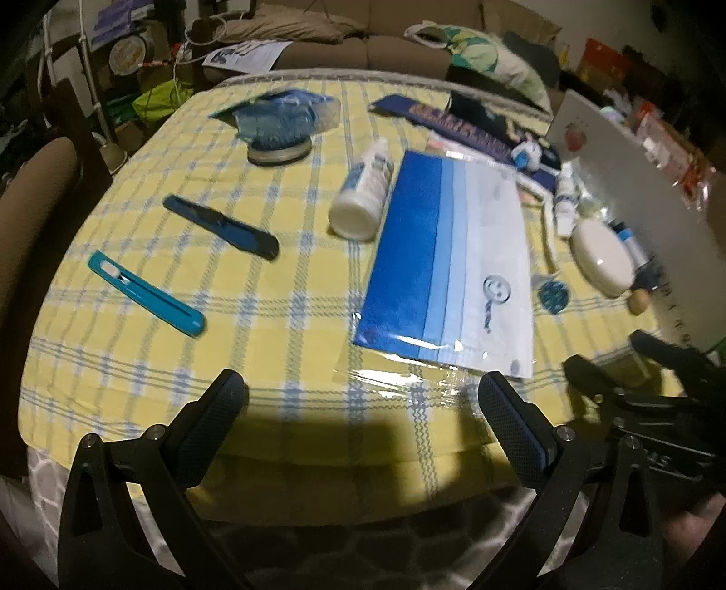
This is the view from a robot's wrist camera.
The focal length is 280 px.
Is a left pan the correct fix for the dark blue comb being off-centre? Yes.
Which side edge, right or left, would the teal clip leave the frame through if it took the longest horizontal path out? Right.
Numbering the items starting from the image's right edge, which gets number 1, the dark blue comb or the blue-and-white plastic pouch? The blue-and-white plastic pouch.
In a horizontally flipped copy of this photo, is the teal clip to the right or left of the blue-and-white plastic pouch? Right.
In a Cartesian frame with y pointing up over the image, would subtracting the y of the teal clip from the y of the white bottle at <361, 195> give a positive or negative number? Positive.
